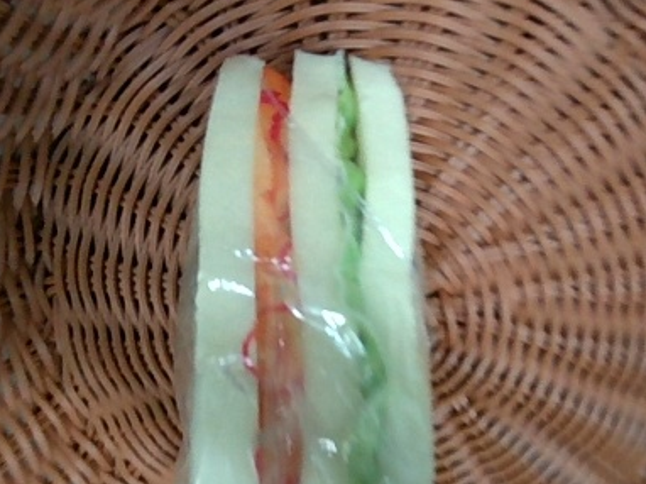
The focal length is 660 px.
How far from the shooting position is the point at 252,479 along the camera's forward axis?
14.0 cm

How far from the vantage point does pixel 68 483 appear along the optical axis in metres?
0.210

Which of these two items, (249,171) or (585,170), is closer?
(249,171)

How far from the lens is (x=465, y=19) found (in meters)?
0.192

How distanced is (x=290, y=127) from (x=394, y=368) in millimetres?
63

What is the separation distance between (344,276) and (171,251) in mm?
88

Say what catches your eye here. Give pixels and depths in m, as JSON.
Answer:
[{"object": "basket", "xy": [604, 176], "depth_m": 0.201}, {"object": "sandwich", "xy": [301, 396], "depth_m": 0.144}]

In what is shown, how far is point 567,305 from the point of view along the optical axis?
215 mm

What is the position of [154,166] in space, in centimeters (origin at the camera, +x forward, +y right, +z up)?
(21.2, -5.4, 2.4)

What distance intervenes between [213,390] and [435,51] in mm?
119

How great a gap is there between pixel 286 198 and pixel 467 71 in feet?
0.260

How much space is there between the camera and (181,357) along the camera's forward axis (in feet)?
0.583

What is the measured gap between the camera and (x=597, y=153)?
0.654 feet

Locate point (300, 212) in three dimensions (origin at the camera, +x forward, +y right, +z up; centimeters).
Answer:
(15.4, -0.5, 0.7)

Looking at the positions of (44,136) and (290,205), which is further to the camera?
(44,136)

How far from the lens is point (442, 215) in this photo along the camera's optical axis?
0.206 m

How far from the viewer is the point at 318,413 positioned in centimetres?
14.3

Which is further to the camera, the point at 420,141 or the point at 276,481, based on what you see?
the point at 420,141
